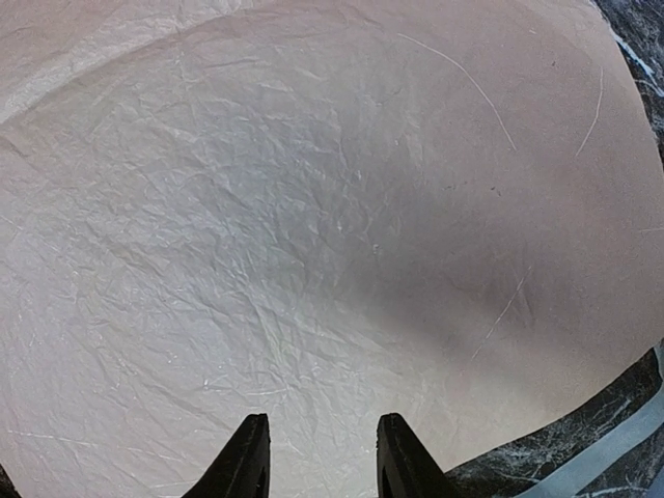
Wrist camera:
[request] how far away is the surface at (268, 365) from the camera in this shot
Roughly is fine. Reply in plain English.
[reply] Approximately 0.17 m.
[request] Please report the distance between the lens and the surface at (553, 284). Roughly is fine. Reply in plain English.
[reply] 0.18 m.
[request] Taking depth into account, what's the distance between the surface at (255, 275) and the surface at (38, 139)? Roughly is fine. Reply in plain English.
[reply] Roughly 0.16 m.
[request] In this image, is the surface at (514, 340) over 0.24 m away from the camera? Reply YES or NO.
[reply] NO
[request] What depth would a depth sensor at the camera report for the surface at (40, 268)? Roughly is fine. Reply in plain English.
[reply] Maybe 0.17 m.
